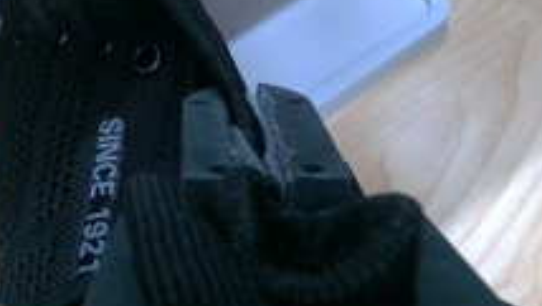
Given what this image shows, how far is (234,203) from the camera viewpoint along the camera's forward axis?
8.0 centimetres

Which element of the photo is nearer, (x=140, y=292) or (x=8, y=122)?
(x=140, y=292)

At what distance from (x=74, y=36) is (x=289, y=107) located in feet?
0.230

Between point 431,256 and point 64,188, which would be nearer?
point 431,256

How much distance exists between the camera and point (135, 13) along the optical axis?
0.149m

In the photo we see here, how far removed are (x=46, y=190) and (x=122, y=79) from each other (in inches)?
1.41

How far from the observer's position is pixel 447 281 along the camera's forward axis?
70mm

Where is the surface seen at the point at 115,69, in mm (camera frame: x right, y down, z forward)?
(-43, -23, 145)

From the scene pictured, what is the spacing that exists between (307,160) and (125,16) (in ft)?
0.274

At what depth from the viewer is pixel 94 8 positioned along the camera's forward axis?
15.1 cm

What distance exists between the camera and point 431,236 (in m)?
0.078

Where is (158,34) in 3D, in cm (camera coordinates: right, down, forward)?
(-3.1, -3.3, 14.7)

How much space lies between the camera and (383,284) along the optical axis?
0.064 m

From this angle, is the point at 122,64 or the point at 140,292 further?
the point at 122,64

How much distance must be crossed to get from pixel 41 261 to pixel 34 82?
0.055 meters

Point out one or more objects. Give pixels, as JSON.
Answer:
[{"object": "black mesh shoe", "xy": [82, 112]}]

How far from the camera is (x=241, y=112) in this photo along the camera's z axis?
4.62 inches

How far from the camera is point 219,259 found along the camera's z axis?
0.068 m
